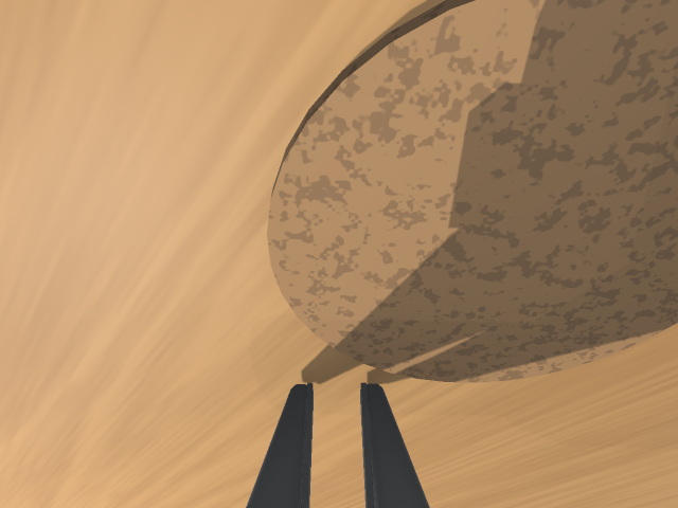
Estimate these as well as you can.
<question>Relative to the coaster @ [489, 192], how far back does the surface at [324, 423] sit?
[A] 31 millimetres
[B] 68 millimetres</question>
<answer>B</answer>
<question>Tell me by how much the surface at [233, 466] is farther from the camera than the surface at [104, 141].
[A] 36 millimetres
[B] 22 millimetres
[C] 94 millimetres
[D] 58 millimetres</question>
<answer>C</answer>
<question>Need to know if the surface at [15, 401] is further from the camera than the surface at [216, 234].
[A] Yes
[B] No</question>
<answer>A</answer>
